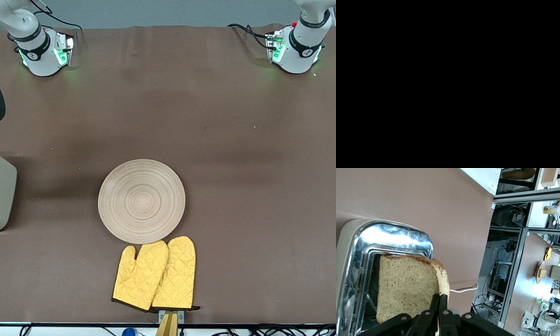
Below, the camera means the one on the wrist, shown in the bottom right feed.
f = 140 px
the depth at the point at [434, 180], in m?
0.469 metres.
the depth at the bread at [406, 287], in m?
0.190 metres.
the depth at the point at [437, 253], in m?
0.539 metres.
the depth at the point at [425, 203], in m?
0.462 metres.
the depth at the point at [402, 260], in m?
0.199 metres.
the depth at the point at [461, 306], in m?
0.711 metres.
